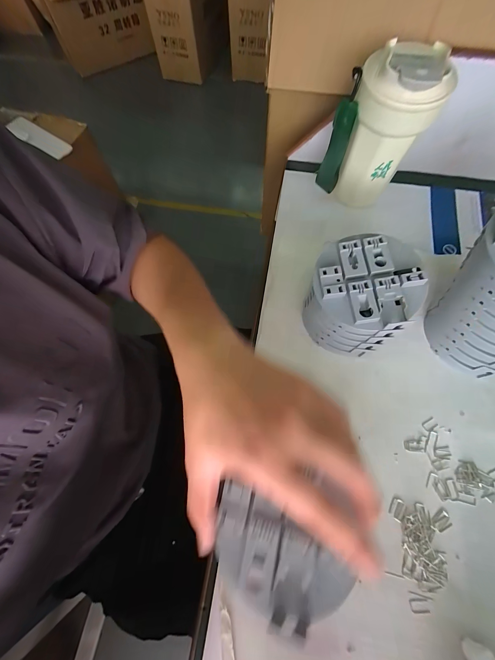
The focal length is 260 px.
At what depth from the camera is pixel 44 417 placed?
7.72 inches

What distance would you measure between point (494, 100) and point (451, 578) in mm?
507

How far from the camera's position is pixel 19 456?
0.20 meters

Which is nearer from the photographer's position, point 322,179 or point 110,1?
point 322,179

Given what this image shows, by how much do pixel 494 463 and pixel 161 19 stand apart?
225.3cm

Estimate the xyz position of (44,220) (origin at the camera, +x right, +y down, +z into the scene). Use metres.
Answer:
(-0.159, -0.086, 0.202)

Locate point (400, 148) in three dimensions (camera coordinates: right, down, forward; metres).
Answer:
(0.170, -0.201, 0.286)

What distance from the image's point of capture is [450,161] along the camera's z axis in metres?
0.38

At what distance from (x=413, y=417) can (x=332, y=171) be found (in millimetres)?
312

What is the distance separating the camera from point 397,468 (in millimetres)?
259

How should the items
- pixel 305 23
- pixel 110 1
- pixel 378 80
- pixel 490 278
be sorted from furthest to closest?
1. pixel 110 1
2. pixel 305 23
3. pixel 378 80
4. pixel 490 278

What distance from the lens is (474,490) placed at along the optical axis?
25.0 centimetres

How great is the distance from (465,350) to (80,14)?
2507mm

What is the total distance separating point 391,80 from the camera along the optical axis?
23.7cm

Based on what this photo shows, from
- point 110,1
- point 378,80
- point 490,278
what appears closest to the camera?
point 490,278

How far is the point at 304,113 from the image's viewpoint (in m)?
0.41

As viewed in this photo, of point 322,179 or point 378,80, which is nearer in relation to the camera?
point 378,80

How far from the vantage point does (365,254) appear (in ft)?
0.83

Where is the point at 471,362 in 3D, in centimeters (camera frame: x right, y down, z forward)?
(23.8, 3.5, 27.4)

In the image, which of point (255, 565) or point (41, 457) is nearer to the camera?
point (255, 565)

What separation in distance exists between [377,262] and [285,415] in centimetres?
18.1

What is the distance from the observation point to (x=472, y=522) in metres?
0.24

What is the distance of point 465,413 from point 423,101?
0.31 meters
